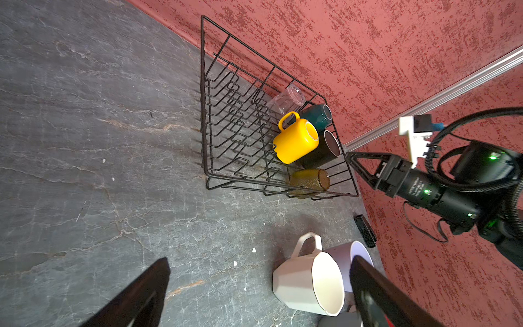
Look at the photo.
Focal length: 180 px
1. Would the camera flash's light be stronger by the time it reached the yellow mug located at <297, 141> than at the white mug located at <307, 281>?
no
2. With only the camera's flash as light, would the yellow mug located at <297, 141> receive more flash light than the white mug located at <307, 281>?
no
